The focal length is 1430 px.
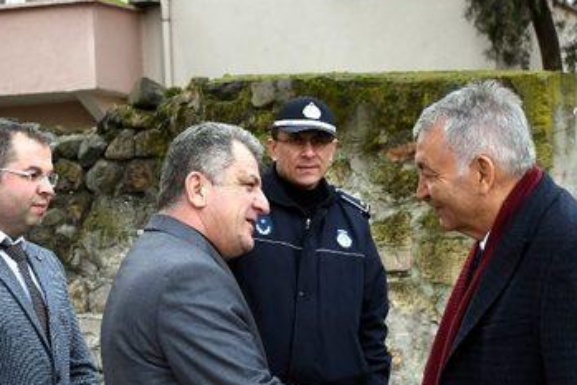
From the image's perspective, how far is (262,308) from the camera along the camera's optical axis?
509 centimetres

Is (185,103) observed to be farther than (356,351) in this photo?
Yes

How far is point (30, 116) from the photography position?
16642mm

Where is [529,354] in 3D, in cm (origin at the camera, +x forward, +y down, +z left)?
(328, 37, -55)

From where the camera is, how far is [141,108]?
847cm

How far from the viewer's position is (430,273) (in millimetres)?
7813

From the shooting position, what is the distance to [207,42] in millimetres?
15699

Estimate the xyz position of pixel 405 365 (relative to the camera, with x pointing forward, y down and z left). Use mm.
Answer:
(7879, 956, -646)

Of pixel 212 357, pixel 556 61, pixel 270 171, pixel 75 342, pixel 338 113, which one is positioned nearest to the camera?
pixel 212 357

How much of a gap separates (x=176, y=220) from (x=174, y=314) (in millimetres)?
351

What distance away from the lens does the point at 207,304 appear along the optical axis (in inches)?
137

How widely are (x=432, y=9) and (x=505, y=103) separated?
36.6ft

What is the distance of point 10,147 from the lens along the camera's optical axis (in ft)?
14.1

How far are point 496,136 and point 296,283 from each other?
179 centimetres

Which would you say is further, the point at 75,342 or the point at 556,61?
the point at 556,61

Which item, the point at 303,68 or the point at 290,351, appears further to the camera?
the point at 303,68

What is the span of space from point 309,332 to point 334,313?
127 millimetres

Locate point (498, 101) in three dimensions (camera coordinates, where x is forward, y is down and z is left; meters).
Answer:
(3.51, -0.22, -0.51)

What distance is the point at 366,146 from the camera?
25.7 feet

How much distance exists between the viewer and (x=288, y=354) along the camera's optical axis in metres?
5.07

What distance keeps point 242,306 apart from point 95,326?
5.19 m

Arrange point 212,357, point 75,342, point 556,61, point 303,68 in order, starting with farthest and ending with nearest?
1. point 303,68
2. point 556,61
3. point 75,342
4. point 212,357

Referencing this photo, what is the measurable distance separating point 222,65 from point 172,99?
7.28 meters
